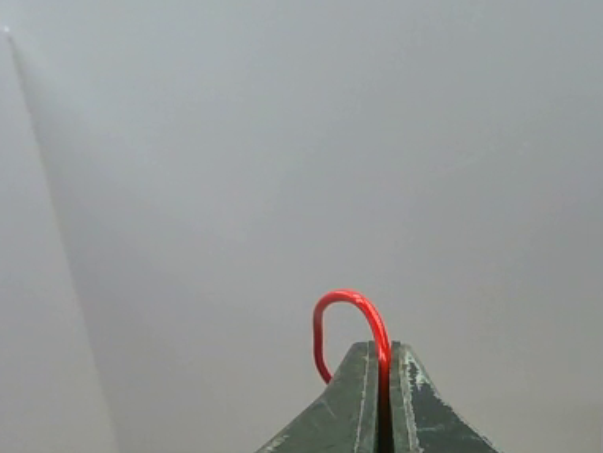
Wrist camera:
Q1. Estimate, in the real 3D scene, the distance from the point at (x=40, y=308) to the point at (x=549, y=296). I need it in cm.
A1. About 68.1 cm

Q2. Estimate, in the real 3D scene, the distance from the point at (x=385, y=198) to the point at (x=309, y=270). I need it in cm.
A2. About 14.2 cm

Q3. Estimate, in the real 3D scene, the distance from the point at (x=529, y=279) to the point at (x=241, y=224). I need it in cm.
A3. About 37.8 cm

